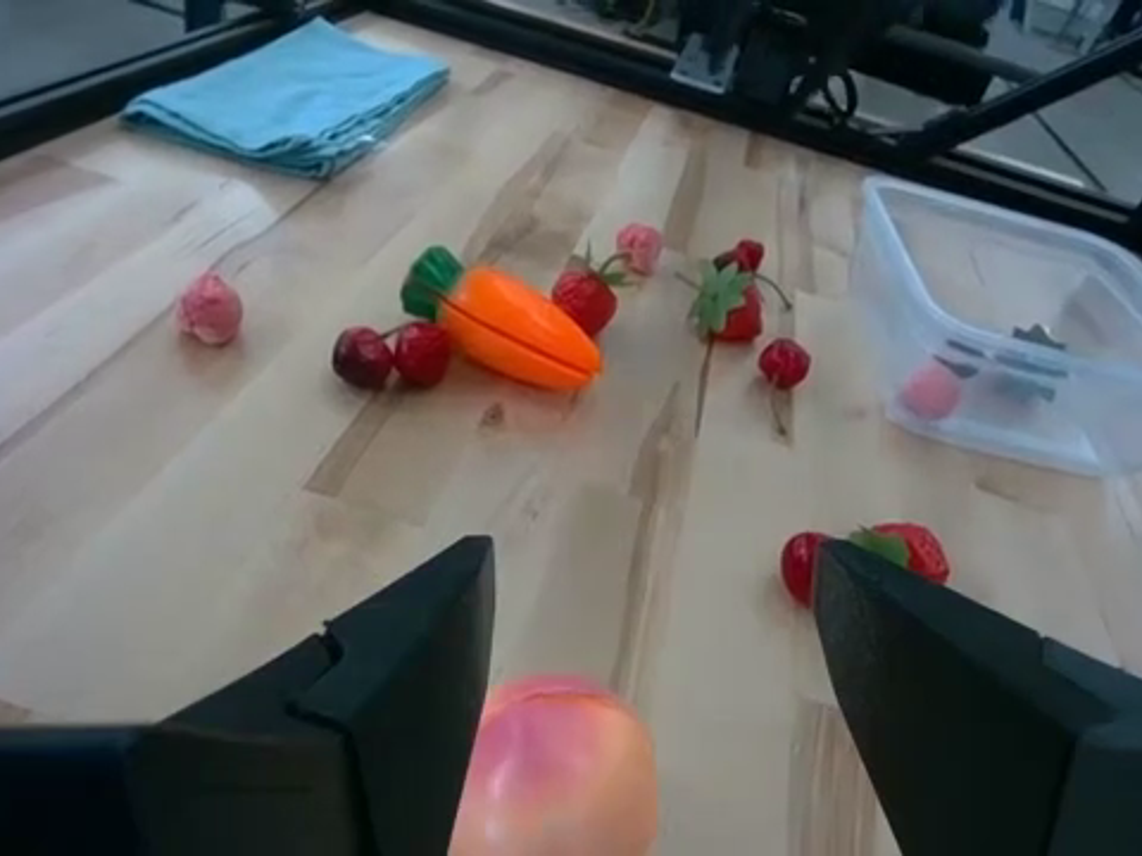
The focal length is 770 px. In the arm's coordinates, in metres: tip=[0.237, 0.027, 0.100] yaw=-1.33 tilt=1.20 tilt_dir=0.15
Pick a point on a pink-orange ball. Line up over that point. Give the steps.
Pink-orange ball: pixel (546, 766)
Going straight down, the gripper lands at: (535, 843)
Gap right in the picture ≈ 0.001 m
Gap up in the picture ≈ 0.015 m
Picture right, in the arm's axes = (cos(yaw), sin(yaw)) = (cos(-1.33), sin(-1.33)) = (0.238, -0.971)
Picture up, in the arm's axes = (-sin(yaw), cos(yaw)) = (0.971, 0.238)
Move = gap right × picture right + gap up × picture up = 0.001 × (0.238, -0.971) + 0.015 × (0.971, 0.238) = (0.015, 0.003) m
Target = tip + move = (0.237, 0.027) + (0.015, 0.003) = (0.252, 0.030) m
Distance to move = √(0.015² + 0.003²) = 0.015 m
Lined up to begin with (within 0.02 m)? 0.015 < 0.02, so yes
